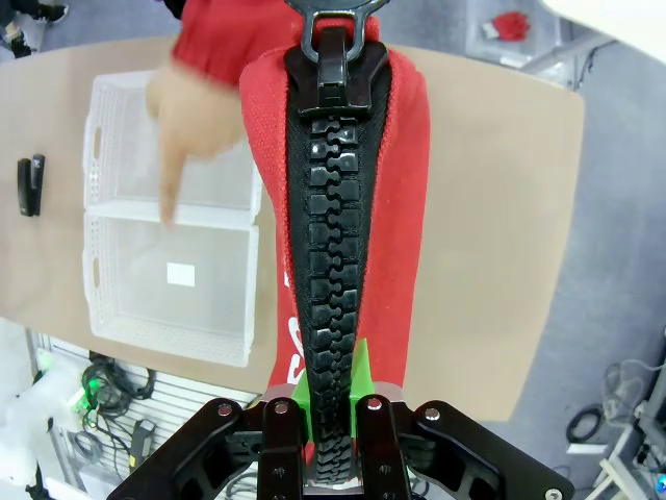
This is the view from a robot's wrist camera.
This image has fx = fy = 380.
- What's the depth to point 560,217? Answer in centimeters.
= 53.5
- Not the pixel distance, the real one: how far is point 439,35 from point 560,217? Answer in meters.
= 1.030
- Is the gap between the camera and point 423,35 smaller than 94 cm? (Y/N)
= N.
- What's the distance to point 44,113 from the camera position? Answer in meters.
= 0.538
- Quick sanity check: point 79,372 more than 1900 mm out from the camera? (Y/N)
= N.
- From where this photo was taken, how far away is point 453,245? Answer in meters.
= 0.556
